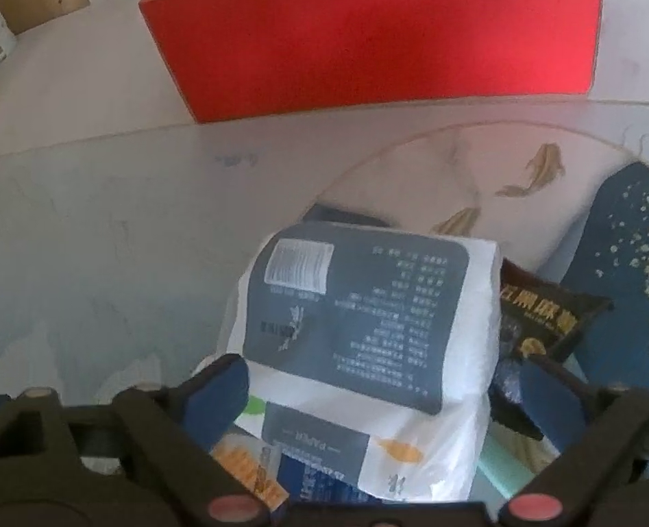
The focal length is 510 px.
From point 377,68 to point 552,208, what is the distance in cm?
13.9

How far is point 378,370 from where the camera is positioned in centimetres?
17.1

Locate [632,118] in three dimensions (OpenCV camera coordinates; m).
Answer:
(0.192, -0.092, 0.270)

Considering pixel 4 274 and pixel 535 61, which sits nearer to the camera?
pixel 535 61

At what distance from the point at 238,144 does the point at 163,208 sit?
0.222 ft

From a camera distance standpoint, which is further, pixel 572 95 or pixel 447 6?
pixel 572 95

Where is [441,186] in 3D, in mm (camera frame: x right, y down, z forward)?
(65, -43, 276)

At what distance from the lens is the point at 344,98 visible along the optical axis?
328 mm

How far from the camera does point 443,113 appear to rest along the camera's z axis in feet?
1.015

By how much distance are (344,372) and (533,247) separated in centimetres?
12.4

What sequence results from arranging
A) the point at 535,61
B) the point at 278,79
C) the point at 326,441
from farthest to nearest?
the point at 278,79
the point at 535,61
the point at 326,441

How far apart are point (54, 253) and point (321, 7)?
0.246 meters

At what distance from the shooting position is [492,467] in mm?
183

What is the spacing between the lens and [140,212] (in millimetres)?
329

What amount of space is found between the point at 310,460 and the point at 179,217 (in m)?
0.189

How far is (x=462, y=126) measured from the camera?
0.298 metres

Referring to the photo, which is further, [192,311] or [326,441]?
[192,311]

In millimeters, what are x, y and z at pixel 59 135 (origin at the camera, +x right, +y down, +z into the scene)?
(-254, -116, 425)

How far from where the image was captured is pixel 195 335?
263 mm

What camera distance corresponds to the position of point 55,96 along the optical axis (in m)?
0.478

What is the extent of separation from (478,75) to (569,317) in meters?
0.179

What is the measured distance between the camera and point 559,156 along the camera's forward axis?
268 millimetres

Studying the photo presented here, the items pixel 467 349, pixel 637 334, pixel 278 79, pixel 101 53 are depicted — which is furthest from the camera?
pixel 101 53
